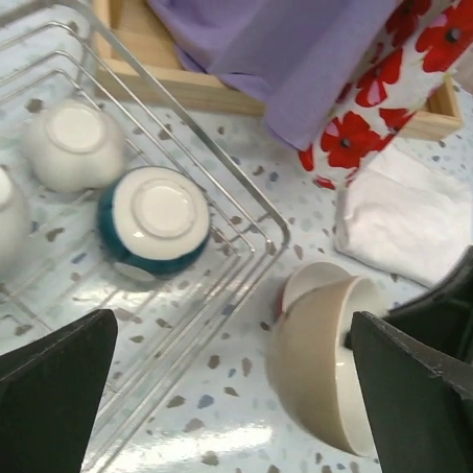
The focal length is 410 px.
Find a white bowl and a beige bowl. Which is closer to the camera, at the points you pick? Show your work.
White bowl: pixel (73, 141), depth ≈ 37.1 cm
Beige bowl: pixel (312, 373), depth ≈ 23.7 cm
Depths: 23.7 < 37.1
Closer to the camera: beige bowl
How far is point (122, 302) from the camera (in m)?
0.42
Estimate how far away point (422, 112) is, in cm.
62.8
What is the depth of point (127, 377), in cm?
40.5
